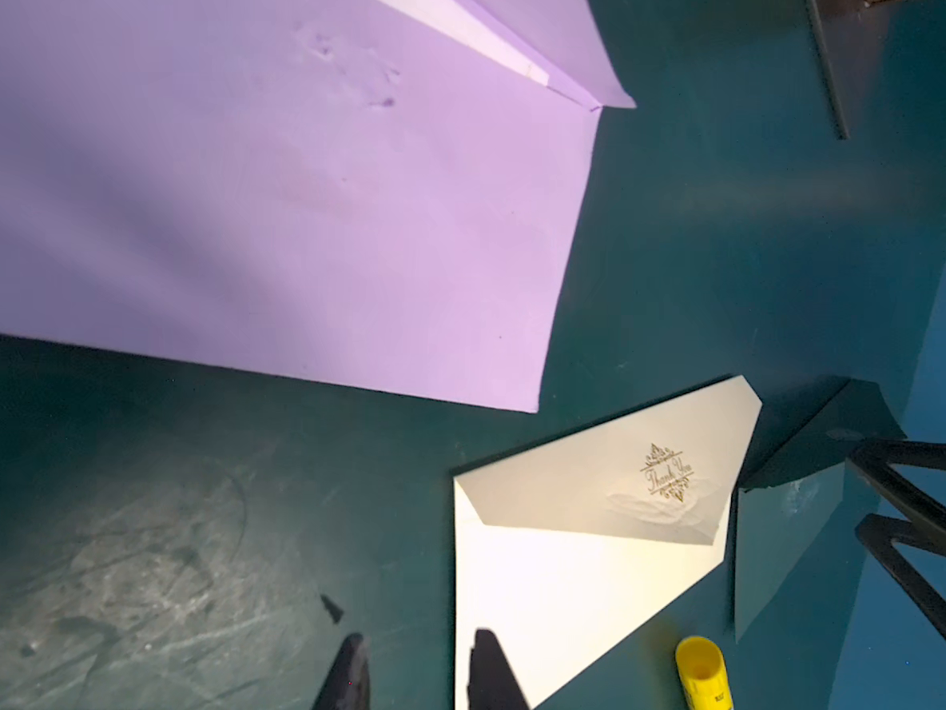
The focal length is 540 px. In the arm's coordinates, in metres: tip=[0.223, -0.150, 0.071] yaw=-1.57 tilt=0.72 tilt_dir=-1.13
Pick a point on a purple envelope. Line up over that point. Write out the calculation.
Purple envelope: at (160, 149)
Going straight down, the gripper lands at: (281, 500)
Gap right in the image ≈ -0.023 m
Gap up in the image ≈ 0.081 m
Image right, in the arm's axes = (cos(yaw), sin(yaw)) = (cos(-1.57), sin(-1.57)) = (0.001, -1.000)
Image up, in the arm's axes = (-sin(yaw), cos(yaw)) = (1.000, 0.001)
Move = gap right × image right + gap up × image up = -0.023 × (0.001, -1.000) + 0.081 × (1.000, 0.001) = (0.081, 0.023) m
Goal = tip + move = (0.223, -0.150) + (0.081, 0.023) = (0.304, -0.127) m
Length of the move = √(0.081² + 0.023²) = 0.084 m
Already lined up (within 0.02 m)? 0.084 ≥ 0.02, so no
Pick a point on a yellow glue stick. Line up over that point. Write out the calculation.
Yellow glue stick: at (709, 700)
Going straight down, the gripper lands at: (281, 500)
Gap right in the image ≈ 0.233 m
Gap up in the image ≈ -0.179 m
Image right, in the arm's axes = (cos(yaw), sin(yaw)) = (cos(-1.57), sin(-1.57)) = (0.001, -1.000)
Image up, in the arm's axes = (-sin(yaw), cos(yaw)) = (1.000, 0.001)
Move = gap right × image right + gap up × image up = 0.233 × (0.001, -1.000) + (-0.179) × (1.000, 0.001) = (-0.179, -0.233) m
Goal = tip + move = (0.223, -0.150) + (-0.179, -0.233) = (0.044, -0.383) m
Length of the move = √((-0.179)² + (-0.233)²) = 0.294 m
Already lined up (within 0.02 m)? 0.294 ≥ 0.02, so no
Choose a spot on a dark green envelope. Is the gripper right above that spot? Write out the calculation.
Dark green envelope: at (775, 547)
Going straight down, the gripper lands at: (281, 500)
Gap right in the image ≈ 0.357 m
Gap up in the image ≈ -0.145 m
Image right, in the arm's axes = (cos(yaw), sin(yaw)) = (cos(-1.57), sin(-1.57)) = (0.001, -1.000)
Image up, in the arm's axes = (-sin(yaw), cos(yaw)) = (1.000, 0.001)
Move = gap right × image right + gap up × image up = 0.357 × (0.001, -1.000) + (-0.145) × (1.000, 0.001) = (-0.145, -0.357) m
Goal = tip + move = (0.223, -0.150) + (-0.145, -0.357) = (0.078, -0.507) m
Length of the move = √((-0.145)² + (-0.357)²) = 0.385 m
Lined up (within 0.02 m)? 0.385 ≥ 0.02, so no
